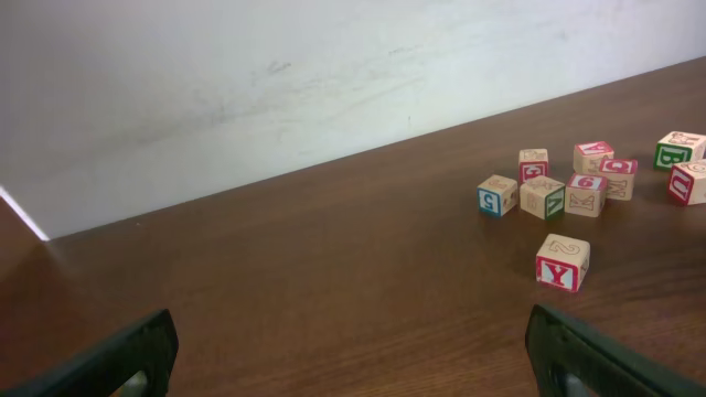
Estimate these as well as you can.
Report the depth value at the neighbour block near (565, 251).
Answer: 284 mm
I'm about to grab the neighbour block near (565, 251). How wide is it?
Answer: 39 mm
